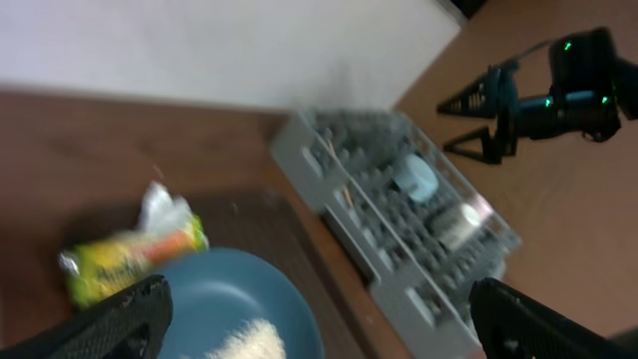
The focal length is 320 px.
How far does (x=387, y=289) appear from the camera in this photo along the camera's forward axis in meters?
0.50

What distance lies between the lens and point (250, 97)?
662 mm

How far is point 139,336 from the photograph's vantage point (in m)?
0.08

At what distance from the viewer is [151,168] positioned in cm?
43.6

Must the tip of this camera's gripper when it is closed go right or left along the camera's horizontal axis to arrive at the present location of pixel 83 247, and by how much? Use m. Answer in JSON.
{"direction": "left", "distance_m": 0.206}

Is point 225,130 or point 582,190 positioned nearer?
point 225,130

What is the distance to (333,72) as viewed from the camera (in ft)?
2.44

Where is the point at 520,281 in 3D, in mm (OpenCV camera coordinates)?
(494, 251, 793)

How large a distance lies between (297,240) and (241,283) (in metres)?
0.14

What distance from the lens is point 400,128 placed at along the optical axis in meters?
0.85

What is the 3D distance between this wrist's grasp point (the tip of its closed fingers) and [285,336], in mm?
316

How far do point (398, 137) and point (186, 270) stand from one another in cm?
62.6

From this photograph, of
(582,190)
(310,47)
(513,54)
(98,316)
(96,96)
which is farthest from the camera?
(513,54)

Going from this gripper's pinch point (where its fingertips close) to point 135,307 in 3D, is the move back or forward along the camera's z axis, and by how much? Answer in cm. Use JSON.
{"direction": "back", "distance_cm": 1.8}

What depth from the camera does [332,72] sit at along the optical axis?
742 mm

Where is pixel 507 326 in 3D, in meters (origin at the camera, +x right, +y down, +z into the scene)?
(0.047, 0.037, 0.080)

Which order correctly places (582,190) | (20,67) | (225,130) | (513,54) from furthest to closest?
1. (513,54)
2. (582,190)
3. (225,130)
4. (20,67)

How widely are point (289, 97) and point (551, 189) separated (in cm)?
65.1

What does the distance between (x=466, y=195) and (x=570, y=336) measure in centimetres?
79.7

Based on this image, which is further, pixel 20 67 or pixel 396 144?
pixel 396 144

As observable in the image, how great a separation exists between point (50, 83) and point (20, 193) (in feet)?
0.62

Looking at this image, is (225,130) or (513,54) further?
(513,54)

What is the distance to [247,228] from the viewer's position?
1.506 ft

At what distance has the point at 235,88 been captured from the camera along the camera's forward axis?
2.038ft

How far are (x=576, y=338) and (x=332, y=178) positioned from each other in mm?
474

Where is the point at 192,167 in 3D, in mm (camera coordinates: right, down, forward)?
(-190, -19, 479)

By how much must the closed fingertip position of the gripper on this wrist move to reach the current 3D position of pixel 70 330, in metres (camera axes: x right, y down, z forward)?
(-0.047, -0.005, -0.034)
